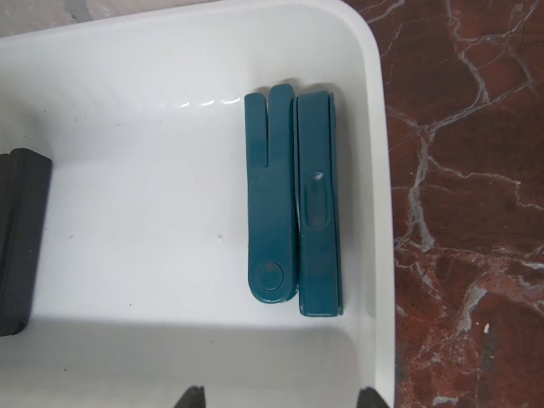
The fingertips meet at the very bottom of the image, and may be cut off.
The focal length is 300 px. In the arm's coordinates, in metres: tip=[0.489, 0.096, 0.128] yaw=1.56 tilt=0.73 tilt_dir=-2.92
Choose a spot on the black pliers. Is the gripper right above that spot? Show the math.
Black pliers: pixel (6, 241)
Spot straight below the gripper: (312, 353)
Error right in the image ≈ -0.236 m
Error up in the image ≈ 0.072 m
Image right, in the arm's axes = (cos(yaw), sin(yaw)) = (cos(1.56), sin(1.56)) = (0.011, 1.000)
Image up, in the arm's axes = (-sin(yaw), cos(yaw)) = (-1.000, 0.011)
Move = error right × image right + error up × image up = -0.236 × (0.011, 1.000) + 0.072 × (-1.000, 0.011) = (-0.075, -0.235) m
Target = tip + move = (0.489, 0.096) + (-0.075, -0.235) = (0.414, -0.139) m
Length of the move = √((-0.075)² + (-0.235)²) = 0.247 m
Lined up (within 0.02 m)? 0.247 ≥ 0.02, so no
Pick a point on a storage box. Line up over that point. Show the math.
Storage box: pixel (136, 60)
Spot straight below the gripper: (312, 353)
Error right in the image ≈ -0.118 m
Error up in the image ≈ 0.190 m
Image right, in the arm's axes = (cos(yaw), sin(yaw)) = (cos(1.56), sin(1.56)) = (0.011, 1.000)
Image up, in the arm's axes = (-sin(yaw), cos(yaw)) = (-1.000, 0.011)
Move = error right × image right + error up × image up = -0.118 × (0.011, 1.000) + 0.190 × (-1.000, 0.011) = (-0.191, -0.116) m
Target = tip + move = (0.489, 0.096) + (-0.191, -0.116) = (0.298, -0.020) m
Length of the move = √((-0.191)² + (-0.116)²) = 0.223 m
Lined up before the move (within 0.02 m)? 0.223 ≥ 0.02, so no
